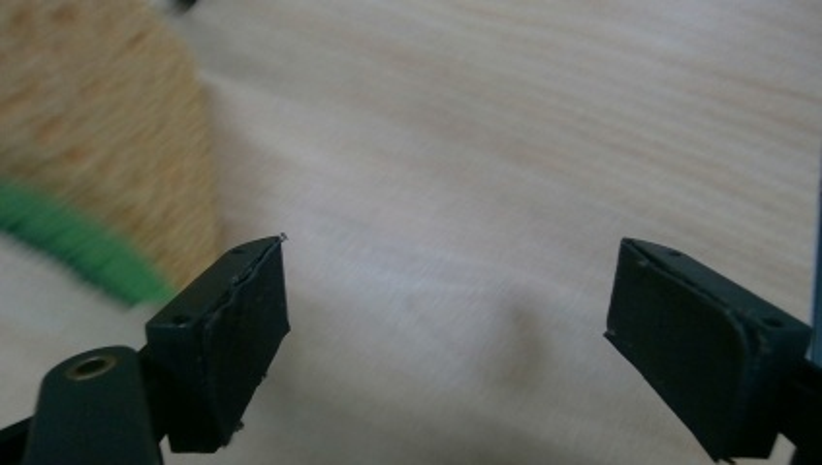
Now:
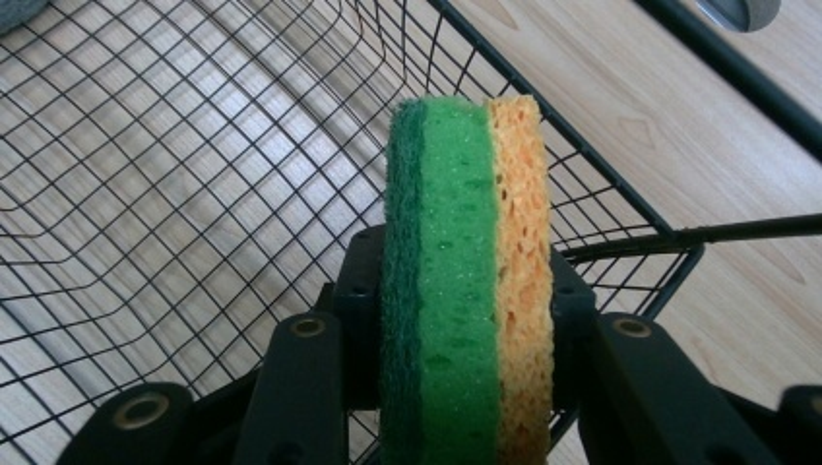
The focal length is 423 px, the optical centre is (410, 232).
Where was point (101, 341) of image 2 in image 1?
out of view
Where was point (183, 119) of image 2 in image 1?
out of view
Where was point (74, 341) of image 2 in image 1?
out of view
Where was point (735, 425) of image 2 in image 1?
on the gripper
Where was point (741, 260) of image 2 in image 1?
out of view
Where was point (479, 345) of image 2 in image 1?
out of view
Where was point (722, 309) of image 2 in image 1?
out of view
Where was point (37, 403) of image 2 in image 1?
out of view
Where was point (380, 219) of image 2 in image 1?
out of view
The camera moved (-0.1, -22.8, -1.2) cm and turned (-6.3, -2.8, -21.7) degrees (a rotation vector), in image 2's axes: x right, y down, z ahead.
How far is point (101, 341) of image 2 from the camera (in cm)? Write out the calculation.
Match in image 1: out of view, so can't triangulate
Depth ≈ 15.3 cm
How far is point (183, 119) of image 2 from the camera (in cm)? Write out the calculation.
Match in image 1: out of view, so can't triangulate
Depth ≈ 16.9 cm
